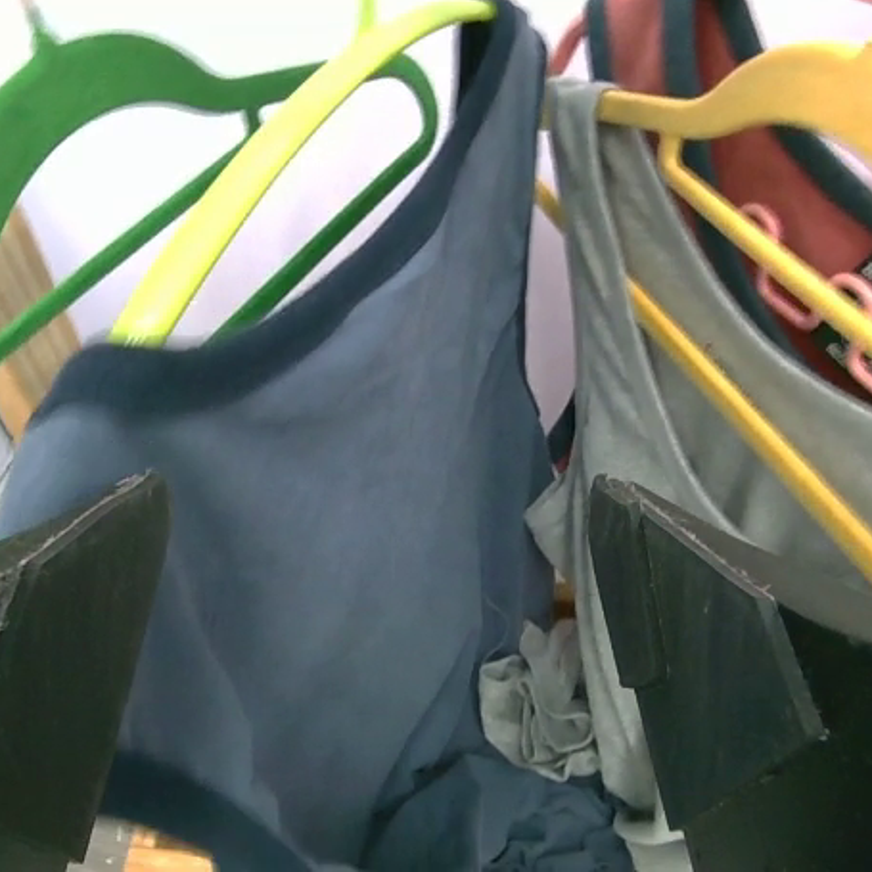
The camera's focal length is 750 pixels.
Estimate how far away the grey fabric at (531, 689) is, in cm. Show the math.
Real size ~ 9.3 cm
Edge pixels: (523, 632), (545, 774)
Size in the image = sqrt((545 - 523)**2 + (774 - 632)**2) = 144 px
Depth = focal length * real size / size in the image = 750 * 9.3 / 144 = 48.4 cm
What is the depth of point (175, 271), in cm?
15.0
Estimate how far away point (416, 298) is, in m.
0.240
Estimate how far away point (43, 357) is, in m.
0.295
